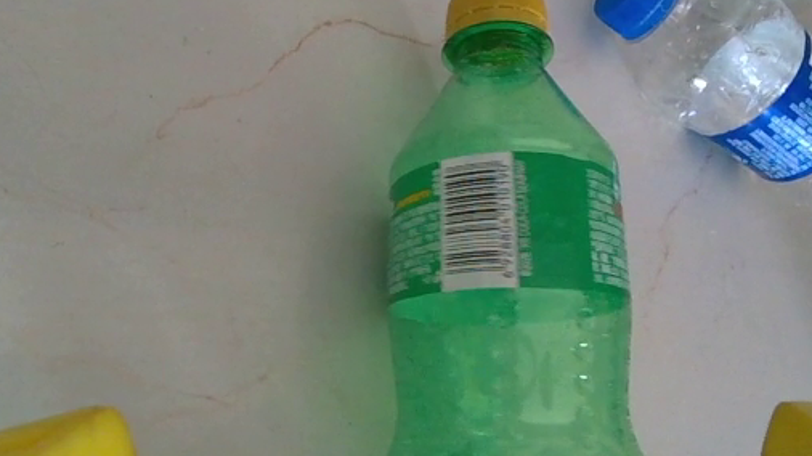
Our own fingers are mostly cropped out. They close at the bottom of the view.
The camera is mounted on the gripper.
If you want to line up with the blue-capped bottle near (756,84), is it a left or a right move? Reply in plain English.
Right.
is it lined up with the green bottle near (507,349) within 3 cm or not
Yep.
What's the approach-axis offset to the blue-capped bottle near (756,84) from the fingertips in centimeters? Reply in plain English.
About 16.6 cm.
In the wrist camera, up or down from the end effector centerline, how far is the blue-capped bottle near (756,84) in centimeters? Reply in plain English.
Around 0.9 cm up, I think.
